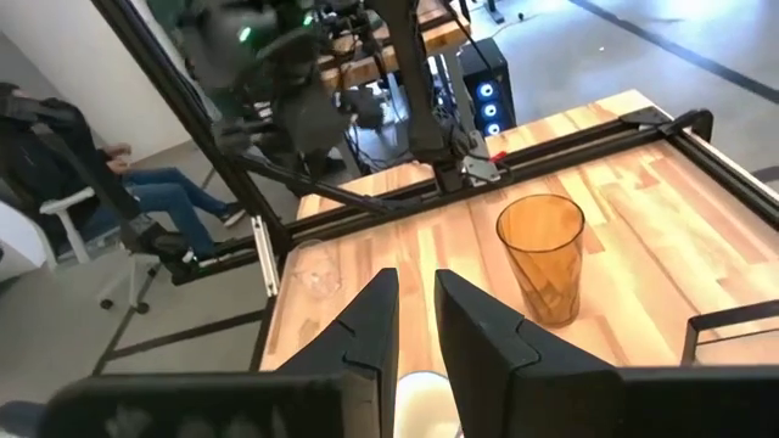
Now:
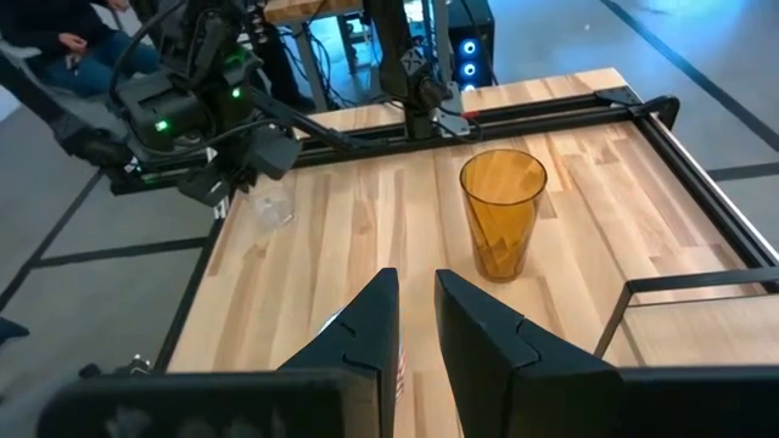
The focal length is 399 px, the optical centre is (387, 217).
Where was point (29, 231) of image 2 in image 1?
[103, 326]
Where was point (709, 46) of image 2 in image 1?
[735, 44]
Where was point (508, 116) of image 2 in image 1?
[536, 154]
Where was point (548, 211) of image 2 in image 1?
[594, 245]
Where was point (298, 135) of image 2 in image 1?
[335, 205]
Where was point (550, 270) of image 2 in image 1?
[608, 307]
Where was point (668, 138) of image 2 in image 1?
[708, 151]
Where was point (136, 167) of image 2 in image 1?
[193, 257]
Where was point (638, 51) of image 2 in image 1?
[659, 63]
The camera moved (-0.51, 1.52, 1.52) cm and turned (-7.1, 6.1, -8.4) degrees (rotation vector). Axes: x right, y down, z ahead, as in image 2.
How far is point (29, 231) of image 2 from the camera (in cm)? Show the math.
In image 1: (103, 326)
Lens distortion: small
Without the rotation = (103, 326) rotated by (7.1, -6.1, 8.4) degrees = (30, 233)
Parallax in y = 233 - 231 = 2 px, too small to triangulate
Depth: about 220.3 cm
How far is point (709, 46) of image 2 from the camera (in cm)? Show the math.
In image 1: (735, 44)
Lens distortion: small
Without the rotation = (735, 44) rotated by (7.1, -6.1, 8.4) degrees = (705, 50)
Parallax in x = 705 - 709 = -4 px, too small to triangulate
Depth: about 238.4 cm
